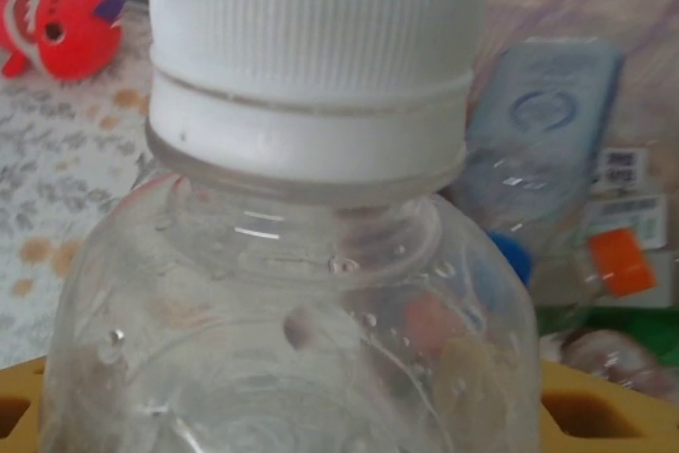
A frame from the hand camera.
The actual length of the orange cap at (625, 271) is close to 1.2 in.
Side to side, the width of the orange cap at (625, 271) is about 0.8 in.
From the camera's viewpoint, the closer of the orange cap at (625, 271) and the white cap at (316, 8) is the white cap.
